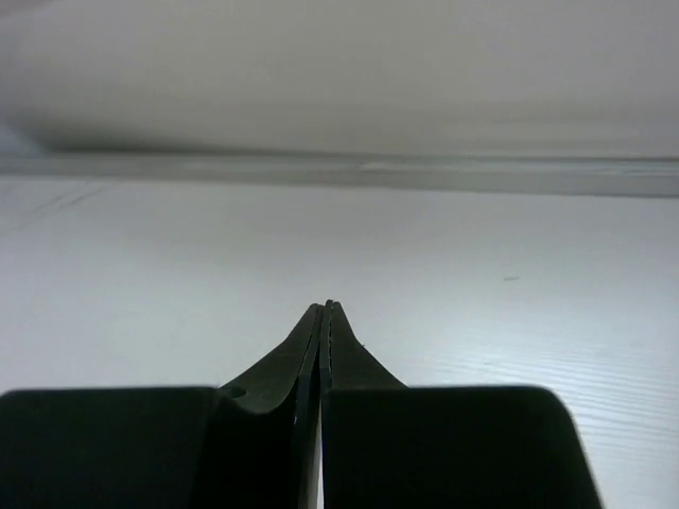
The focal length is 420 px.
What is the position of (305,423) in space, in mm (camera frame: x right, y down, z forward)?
(-4, 17, 43)

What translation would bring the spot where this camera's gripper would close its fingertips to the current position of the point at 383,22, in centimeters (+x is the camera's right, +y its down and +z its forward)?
(3.6, -19.1, 15.6)

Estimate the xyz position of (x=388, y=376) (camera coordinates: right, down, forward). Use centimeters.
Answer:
(0.9, 2.4, 8.3)

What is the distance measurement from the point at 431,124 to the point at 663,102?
0.616ft

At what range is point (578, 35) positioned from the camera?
0.968ft

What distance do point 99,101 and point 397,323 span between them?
0.384 meters

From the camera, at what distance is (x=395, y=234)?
403 mm

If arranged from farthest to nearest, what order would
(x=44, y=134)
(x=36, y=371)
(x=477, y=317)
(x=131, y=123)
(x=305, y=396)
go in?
1. (x=44, y=134)
2. (x=131, y=123)
3. (x=36, y=371)
4. (x=477, y=317)
5. (x=305, y=396)

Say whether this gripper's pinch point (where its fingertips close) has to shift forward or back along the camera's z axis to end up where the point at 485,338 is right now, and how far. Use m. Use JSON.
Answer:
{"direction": "forward", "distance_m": 0.198}

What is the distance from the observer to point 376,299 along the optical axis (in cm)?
37.7

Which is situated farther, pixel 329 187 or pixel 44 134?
pixel 44 134

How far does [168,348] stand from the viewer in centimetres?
38.5

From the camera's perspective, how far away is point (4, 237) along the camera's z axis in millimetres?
476

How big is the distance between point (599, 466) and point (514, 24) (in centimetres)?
32.0

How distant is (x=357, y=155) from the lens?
1.504 ft

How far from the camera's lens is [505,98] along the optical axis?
0.356 m

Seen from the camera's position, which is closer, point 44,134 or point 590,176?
point 590,176

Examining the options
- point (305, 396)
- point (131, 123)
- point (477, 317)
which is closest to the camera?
point (305, 396)

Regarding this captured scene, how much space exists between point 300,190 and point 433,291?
176 millimetres

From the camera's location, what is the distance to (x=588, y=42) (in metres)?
0.299

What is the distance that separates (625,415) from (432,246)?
0.650 ft

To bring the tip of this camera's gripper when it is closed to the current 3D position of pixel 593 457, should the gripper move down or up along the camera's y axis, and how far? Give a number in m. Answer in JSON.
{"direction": "down", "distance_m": 0.125}

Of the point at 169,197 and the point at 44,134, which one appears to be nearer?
the point at 169,197

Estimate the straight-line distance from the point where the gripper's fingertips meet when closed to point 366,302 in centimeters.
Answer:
23.0

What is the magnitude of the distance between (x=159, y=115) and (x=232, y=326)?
24.1 cm

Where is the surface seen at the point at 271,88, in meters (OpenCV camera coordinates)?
(-0.065, -0.155, 0.382)

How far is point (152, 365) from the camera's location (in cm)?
38.0
